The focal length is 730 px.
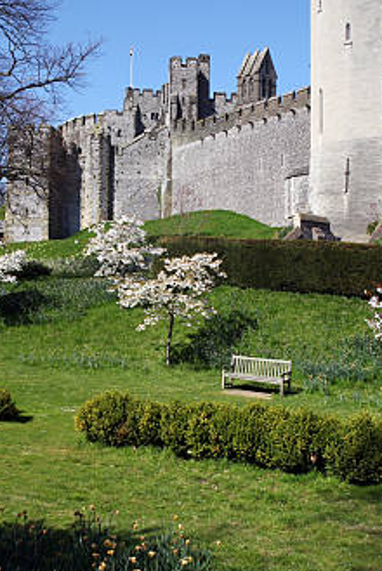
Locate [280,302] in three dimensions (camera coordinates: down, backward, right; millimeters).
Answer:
(495, -20716, 2548)

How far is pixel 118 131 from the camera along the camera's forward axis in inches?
2040

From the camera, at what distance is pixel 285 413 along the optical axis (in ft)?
32.2

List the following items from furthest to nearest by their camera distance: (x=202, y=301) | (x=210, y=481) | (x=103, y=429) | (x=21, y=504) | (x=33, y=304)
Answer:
(x=33, y=304)
(x=202, y=301)
(x=103, y=429)
(x=210, y=481)
(x=21, y=504)

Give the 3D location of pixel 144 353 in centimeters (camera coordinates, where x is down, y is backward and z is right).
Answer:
(178, -1915, -121)

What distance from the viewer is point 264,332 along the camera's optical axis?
19237 mm

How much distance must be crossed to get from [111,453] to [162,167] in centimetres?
4005

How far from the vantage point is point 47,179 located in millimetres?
28333

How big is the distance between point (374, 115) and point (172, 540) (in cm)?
2666

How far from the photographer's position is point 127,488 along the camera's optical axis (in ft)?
28.2

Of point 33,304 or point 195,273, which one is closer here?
point 195,273

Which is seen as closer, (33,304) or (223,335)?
(223,335)

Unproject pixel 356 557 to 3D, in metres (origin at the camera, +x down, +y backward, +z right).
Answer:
(2.47, -6.59, 1.50)

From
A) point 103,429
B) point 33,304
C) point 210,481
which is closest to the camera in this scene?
point 210,481

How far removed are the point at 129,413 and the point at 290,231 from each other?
69.2 feet

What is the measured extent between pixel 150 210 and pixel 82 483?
41.9 metres

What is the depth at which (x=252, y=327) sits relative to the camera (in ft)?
64.3

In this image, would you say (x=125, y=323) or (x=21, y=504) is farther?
(x=125, y=323)

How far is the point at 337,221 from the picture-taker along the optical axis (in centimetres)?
3052

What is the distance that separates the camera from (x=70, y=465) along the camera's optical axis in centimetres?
959

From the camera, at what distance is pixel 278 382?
588 inches

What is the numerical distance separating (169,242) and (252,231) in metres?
12.1

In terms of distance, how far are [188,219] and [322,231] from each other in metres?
10.8
